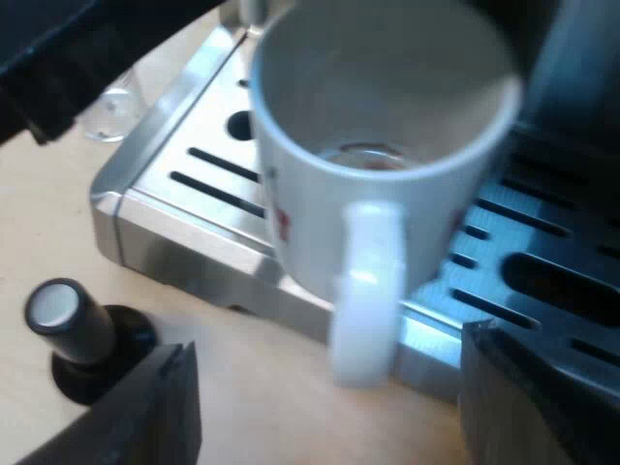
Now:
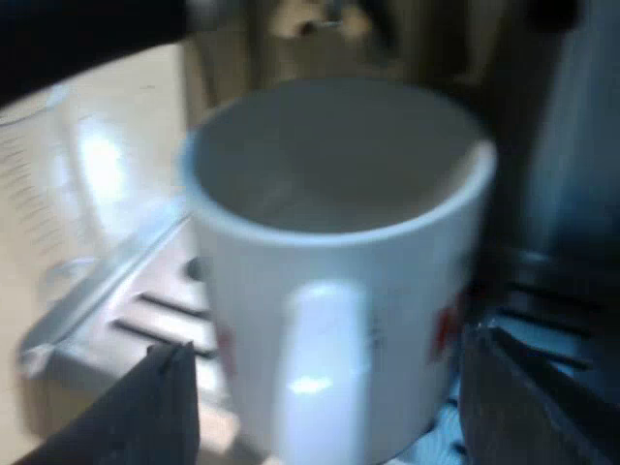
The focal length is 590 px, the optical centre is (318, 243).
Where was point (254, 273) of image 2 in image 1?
[316, 189]
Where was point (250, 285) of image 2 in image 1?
[311, 196]
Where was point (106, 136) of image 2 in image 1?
out of view
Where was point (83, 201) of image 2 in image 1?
hidden
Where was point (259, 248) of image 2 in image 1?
[323, 175]
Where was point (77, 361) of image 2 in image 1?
[144, 208]
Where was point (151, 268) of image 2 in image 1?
[196, 122]
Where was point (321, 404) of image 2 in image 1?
[368, 298]
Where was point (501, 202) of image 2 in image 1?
hidden
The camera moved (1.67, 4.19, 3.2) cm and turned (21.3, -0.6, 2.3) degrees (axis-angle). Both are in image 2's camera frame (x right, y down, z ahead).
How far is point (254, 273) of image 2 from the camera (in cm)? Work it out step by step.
In image 1: (316, 189)
Lens distortion: small
With the camera's turn undone = (316, 189) rotated by (-21.3, 0.6, -2.3) degrees = (325, 413)
Parallax in y = 413 - 273 = 140 px
Pixels from centre = 413 - 243 = 170 px
Depth = (focal length * move down - pixels from centre * move ahead) / parallax = (590 * 4.19 - 170 * 3.2) / 140 = (2472.1 - 544) / 140 = 1928.1 / 140 = 13.8 cm
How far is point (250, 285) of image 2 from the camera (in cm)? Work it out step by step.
In image 1: (311, 196)
Lens distortion: small
With the camera's turn undone = (311, 196) rotated by (-21.3, 0.6, -2.3) degrees = (320, 421)
Parallax in y = 421 - 285 = 136 px
Pixels from centre = 421 - 243 = 178 px
Depth = (focal length * move down - pixels from centre * move ahead) / parallax = (590 * 4.19 - 178 * 3.2) / 136 = (2472.1 - 569.6) / 136 = 1902.5 / 136 = 14.0 cm
